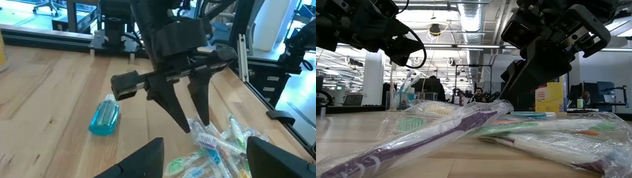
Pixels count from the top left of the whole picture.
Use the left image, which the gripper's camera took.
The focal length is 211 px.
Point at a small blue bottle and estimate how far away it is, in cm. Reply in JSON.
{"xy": [104, 116], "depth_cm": 32.3}
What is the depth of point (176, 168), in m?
0.280
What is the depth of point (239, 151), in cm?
30.4
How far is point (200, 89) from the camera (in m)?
0.299
